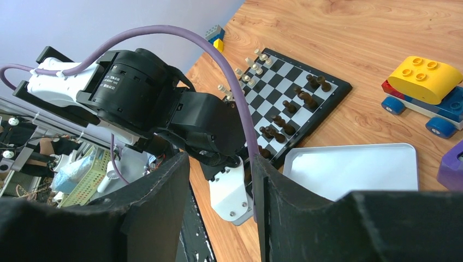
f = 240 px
Work out how far the toy car at (423,90) is from the camera's viewpoint. In cm, please.
=> The toy car at (423,90) lies at roughly 26.0 cm from the camera.
In which direction and by how much should the end effector translate sideways to align with the toy car at (423,90), in cm?
=> To line the gripper up with the toy car at (423,90), it needs to move 22.4 cm right.
